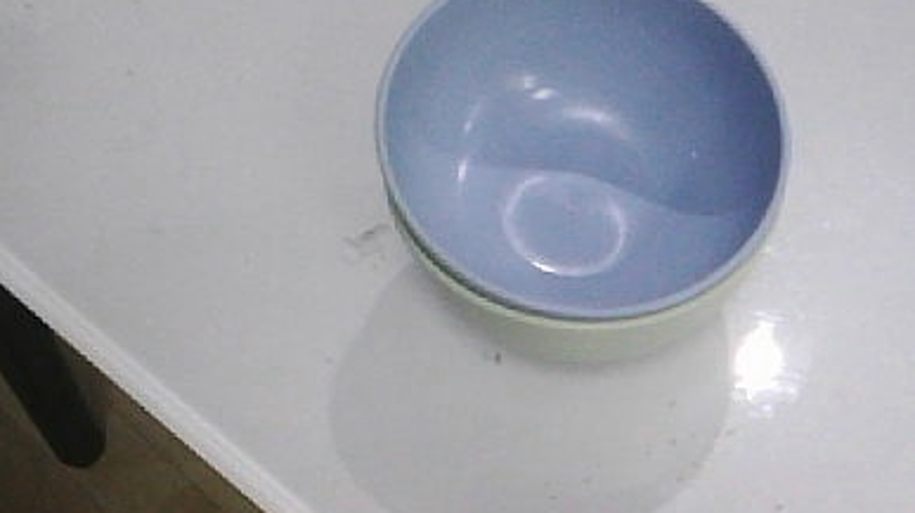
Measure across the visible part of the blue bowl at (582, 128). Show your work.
Actual size ≈ 13.3 cm
Edge pixels: (379, 140), (783, 140)
Size in the image = 783 - 379 = 404 px
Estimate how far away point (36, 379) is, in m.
1.065
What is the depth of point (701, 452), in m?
0.403
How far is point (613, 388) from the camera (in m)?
0.415
